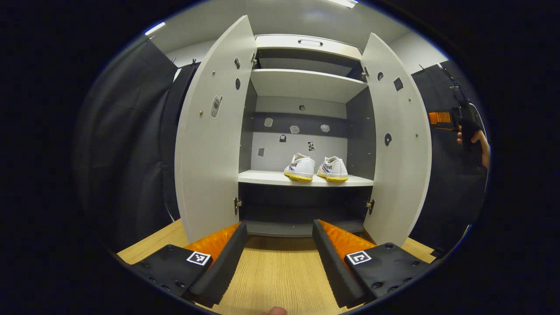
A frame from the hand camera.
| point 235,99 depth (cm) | 34.1 |
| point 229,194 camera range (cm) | 36.1 |
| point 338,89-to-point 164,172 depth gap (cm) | 21.2 |
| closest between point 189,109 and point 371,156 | point 189,109 |
